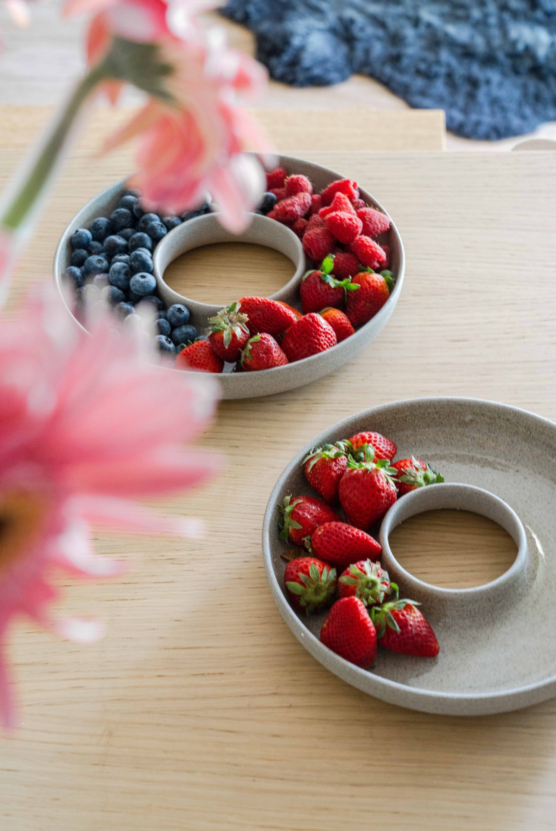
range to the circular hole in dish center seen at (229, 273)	91.4cm
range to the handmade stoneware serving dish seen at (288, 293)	85.5cm
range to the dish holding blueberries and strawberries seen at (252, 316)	80.9cm
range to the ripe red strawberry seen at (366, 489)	69.9cm
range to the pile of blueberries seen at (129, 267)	88.2cm
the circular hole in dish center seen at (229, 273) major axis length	10.1cm
